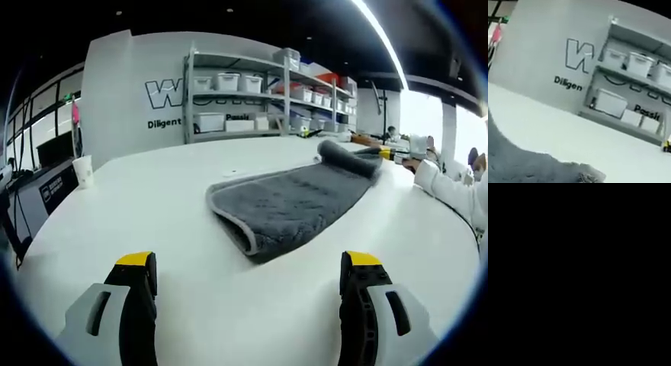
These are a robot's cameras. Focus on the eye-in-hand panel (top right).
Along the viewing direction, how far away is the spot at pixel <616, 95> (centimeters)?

Roughly 213.7 cm

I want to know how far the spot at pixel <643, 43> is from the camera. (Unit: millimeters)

Roughly 2238 mm

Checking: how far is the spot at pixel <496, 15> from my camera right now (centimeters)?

Roughly 338.9 cm

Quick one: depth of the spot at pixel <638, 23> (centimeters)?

Roughly 255.0 cm

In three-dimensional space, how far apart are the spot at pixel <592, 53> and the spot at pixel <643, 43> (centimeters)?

Roughly 79.5 cm

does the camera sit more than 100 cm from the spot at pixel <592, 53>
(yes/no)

Yes

